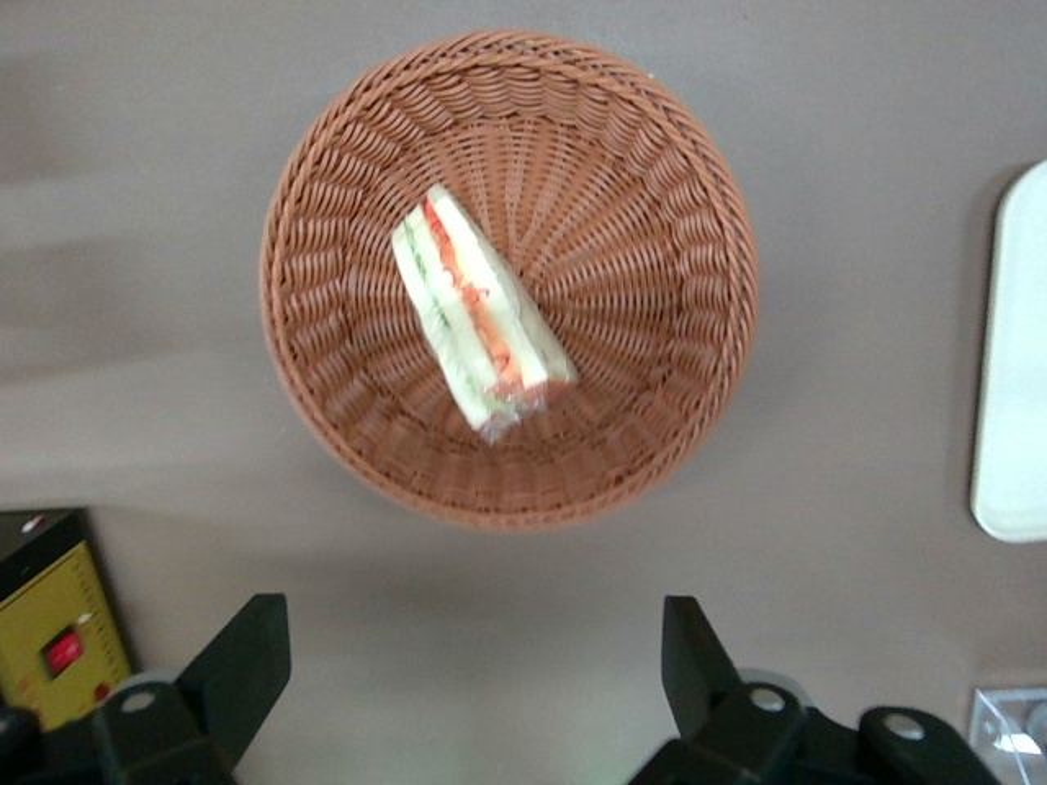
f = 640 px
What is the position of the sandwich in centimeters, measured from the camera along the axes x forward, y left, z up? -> (33.0, 2.7, 4.2)
